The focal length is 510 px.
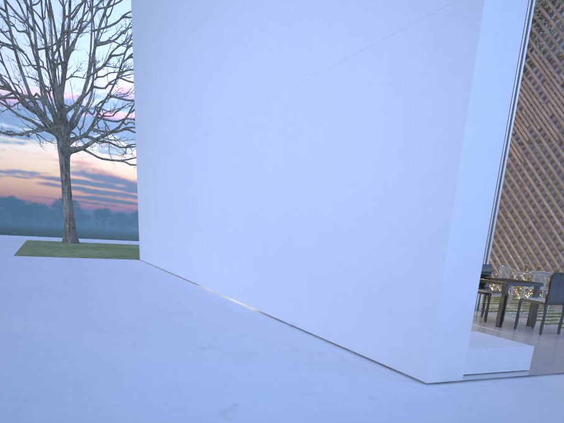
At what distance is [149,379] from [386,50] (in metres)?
1.74

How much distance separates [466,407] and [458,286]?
0.51 m

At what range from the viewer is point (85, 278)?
557 centimetres

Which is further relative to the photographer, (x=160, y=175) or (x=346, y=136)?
(x=160, y=175)

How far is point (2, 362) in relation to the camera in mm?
2064

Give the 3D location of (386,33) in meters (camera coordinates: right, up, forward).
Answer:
(0.45, 0.71, 2.64)

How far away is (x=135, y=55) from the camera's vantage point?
29.2 feet

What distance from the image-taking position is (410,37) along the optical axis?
97.2 inches

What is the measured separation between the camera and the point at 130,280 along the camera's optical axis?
18.5 feet

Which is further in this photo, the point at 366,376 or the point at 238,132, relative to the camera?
the point at 238,132

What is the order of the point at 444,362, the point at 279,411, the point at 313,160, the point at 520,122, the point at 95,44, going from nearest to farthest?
the point at 279,411 → the point at 444,362 → the point at 313,160 → the point at 520,122 → the point at 95,44

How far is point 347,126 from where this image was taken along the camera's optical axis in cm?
287

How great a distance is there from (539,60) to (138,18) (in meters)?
5.26

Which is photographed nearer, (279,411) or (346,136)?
(279,411)

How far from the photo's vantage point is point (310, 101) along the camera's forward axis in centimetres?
329

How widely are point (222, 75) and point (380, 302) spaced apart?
9.70 ft

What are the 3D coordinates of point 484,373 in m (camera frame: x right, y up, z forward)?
(0.93, -0.70, 2.27)

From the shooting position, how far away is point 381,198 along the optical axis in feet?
8.28

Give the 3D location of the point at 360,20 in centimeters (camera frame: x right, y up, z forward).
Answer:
(36, 82, 286)

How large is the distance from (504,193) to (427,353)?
4.97 m

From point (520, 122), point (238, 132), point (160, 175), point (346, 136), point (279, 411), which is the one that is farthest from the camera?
point (160, 175)

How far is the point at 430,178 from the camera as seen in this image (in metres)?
2.22

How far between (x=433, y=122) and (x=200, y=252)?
3544 millimetres
